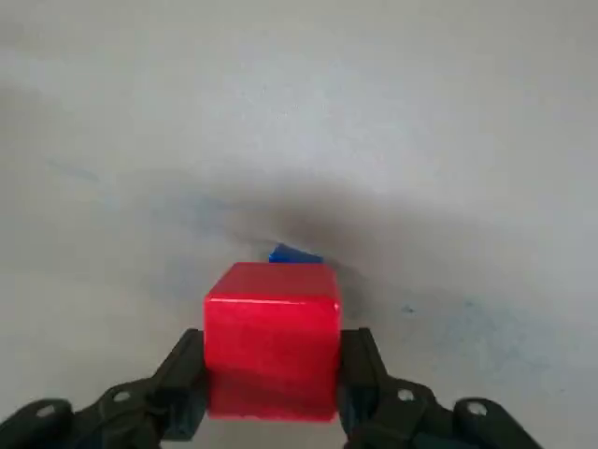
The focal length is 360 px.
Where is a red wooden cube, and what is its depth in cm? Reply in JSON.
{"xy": [271, 339], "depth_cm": 11.6}
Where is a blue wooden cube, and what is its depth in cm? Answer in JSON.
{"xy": [293, 255], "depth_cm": 22.5}
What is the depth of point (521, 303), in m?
0.233
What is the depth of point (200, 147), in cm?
22.7
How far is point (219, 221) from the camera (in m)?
0.233
